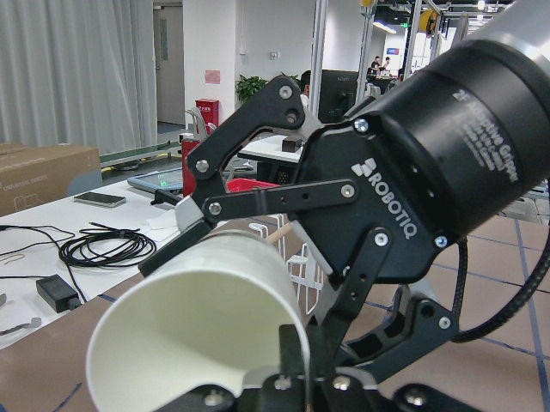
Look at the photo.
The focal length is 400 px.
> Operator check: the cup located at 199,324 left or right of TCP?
Left
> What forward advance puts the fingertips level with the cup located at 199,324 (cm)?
4.5 centimetres
